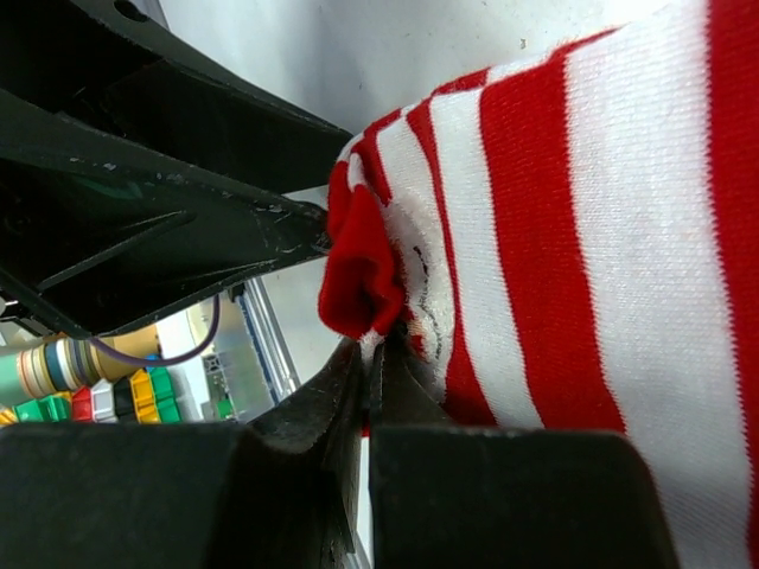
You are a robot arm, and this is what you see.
From the hand's current position, the Santa sock at (x=552, y=216) is to the right.
